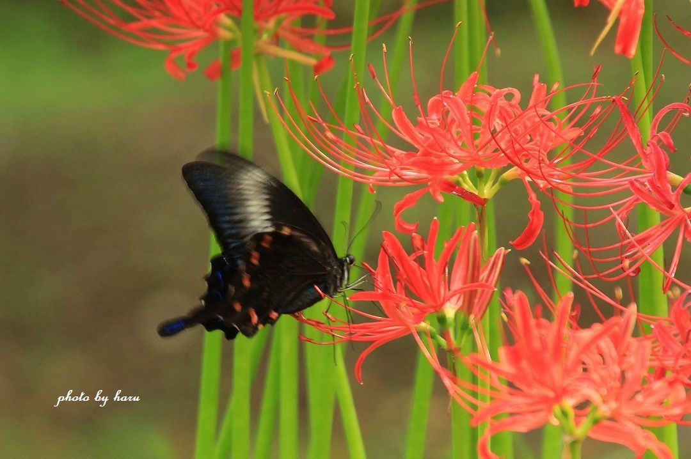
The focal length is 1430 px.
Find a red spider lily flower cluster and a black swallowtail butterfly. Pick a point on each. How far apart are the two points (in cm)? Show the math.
Red spider lily flower cluster: pixel (452, 141), depth ≈ 59.8 cm
Black swallowtail butterfly: pixel (256, 249), depth ≈ 72.5 cm
Offset across the image ≈ 10.1 cm
Depth offset = 72.5 - 59.8 = 12.7 cm
Distance = sqrt(offset across the image^2 + depth offset^2) = sqrt(10.1^2 + 12.7^2) = 16.2 cm
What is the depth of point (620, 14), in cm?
60.8
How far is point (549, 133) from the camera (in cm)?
60.1
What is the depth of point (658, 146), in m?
0.57
